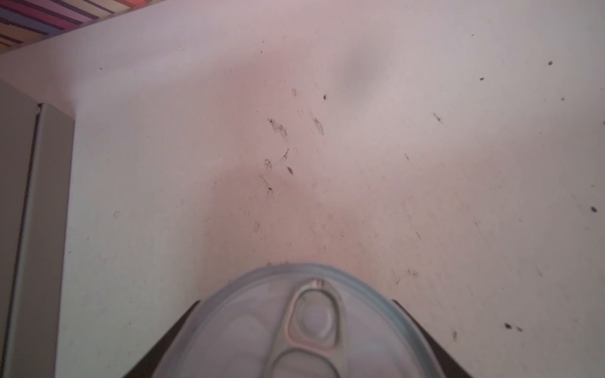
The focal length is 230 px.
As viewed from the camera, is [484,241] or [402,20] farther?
[402,20]

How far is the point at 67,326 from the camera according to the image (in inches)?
4.84

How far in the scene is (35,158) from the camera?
0.442ft

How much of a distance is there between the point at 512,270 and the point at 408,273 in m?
0.050

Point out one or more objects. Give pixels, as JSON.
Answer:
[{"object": "white-lidded can", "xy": [314, 332]}]

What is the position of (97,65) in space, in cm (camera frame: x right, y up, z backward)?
(-17.4, 9.9, -18.1)

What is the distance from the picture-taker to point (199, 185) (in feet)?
0.469

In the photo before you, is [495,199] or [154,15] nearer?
[495,199]

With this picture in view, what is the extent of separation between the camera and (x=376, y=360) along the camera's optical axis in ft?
0.216

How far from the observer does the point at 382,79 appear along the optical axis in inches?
6.18

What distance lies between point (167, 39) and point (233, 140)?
11.7cm

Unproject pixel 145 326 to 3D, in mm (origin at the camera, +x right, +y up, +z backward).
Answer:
(-86, -70, -121)

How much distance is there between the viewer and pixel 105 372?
115mm

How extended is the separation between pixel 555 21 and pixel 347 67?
0.465ft

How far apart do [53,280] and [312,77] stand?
201 mm

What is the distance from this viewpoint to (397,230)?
12.8 cm

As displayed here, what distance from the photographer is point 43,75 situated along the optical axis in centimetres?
18.1

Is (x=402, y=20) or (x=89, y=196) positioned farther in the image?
(x=402, y=20)
